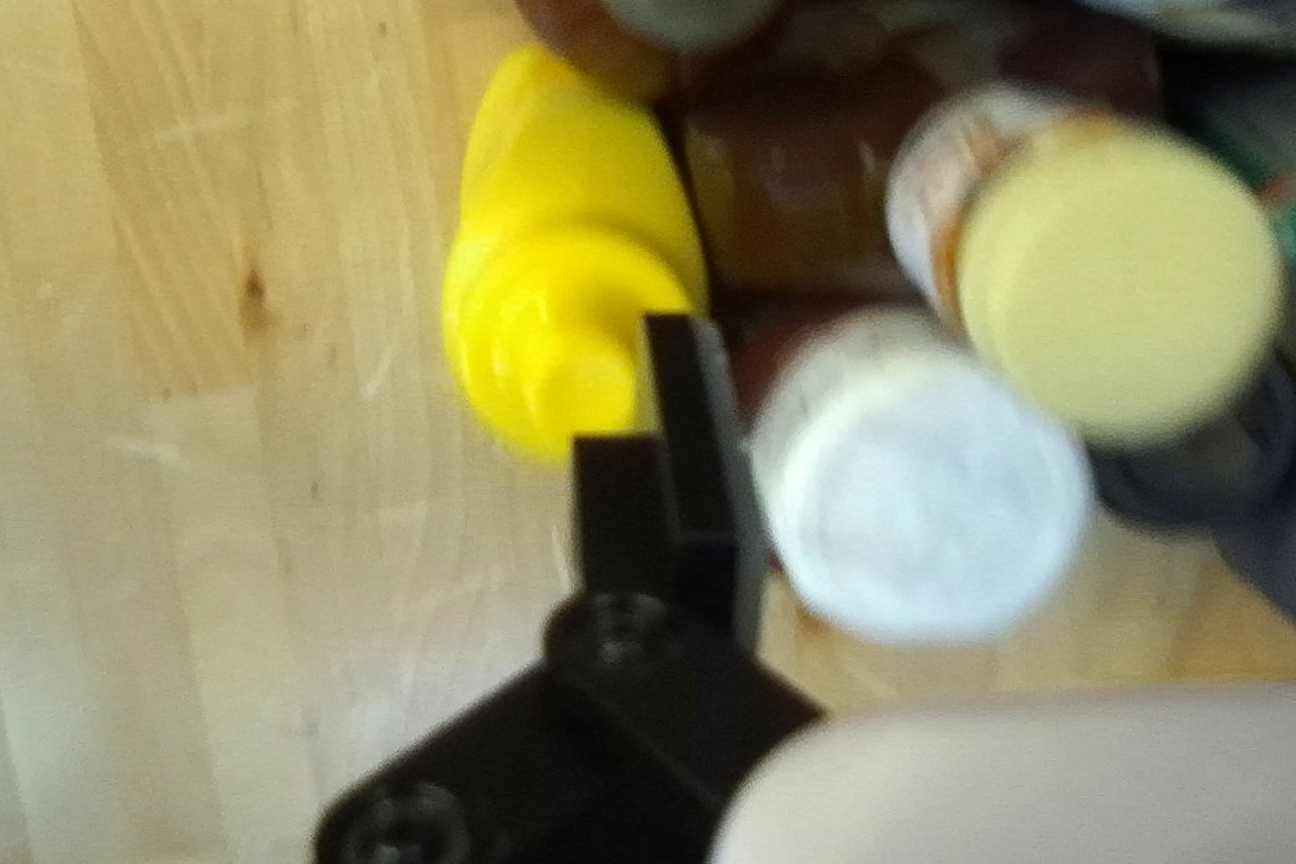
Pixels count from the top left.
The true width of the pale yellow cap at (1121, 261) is 4 cm.
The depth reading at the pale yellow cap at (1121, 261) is 17 cm.
